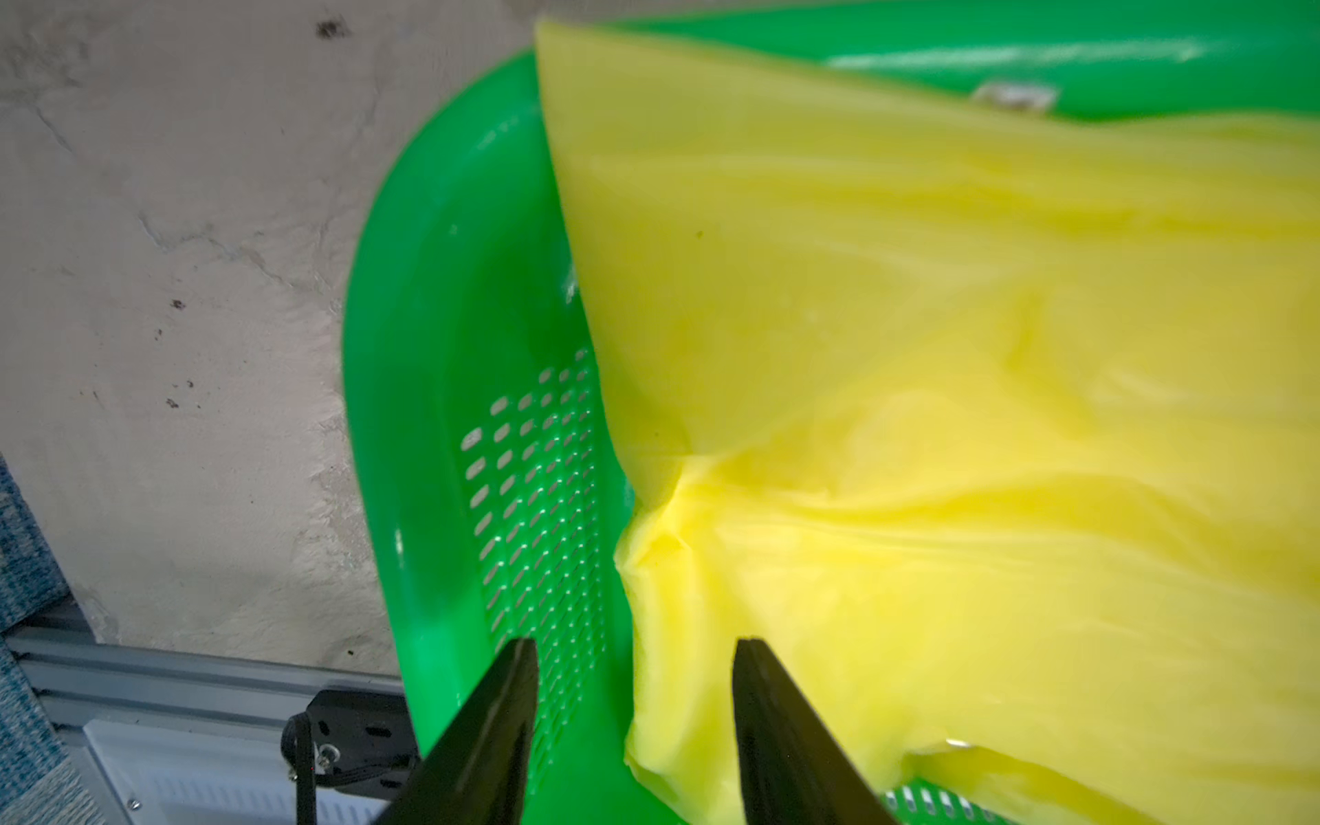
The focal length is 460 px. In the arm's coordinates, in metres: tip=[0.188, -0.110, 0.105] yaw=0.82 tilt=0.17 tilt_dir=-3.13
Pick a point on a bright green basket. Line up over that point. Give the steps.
Bright green basket: pixel (460, 425)
Where the gripper would land: (665, 520)
Gap right in the picture ≈ -0.045 m
Gap up in the picture ≈ 0.040 m
Picture right, in the arm's axes = (cos(yaw), sin(yaw)) = (cos(0.82), sin(0.82)) = (0.682, 0.731)
Picture up, in the arm's axes = (-sin(yaw), cos(yaw)) = (-0.731, 0.682)
Move = gap right × picture right + gap up × picture up = -0.045 × (0.682, 0.731) + 0.040 × (-0.731, 0.682) = (-0.060, -0.006) m
New position = tip + move = (0.188, -0.110) + (-0.060, -0.006) = (0.128, -0.116) m
Distance to move = √((-0.060)² + (-0.006)²) = 0.060 m
Lined up already (within 0.02 m)? 0.060 ≥ 0.02, so no
